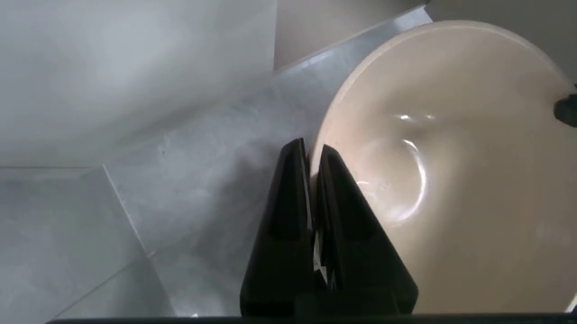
pixel (431,181) camera distance: 178 mm
pixel (180,298) depth: 687 mm
pixel (191,241) observed depth: 688 mm
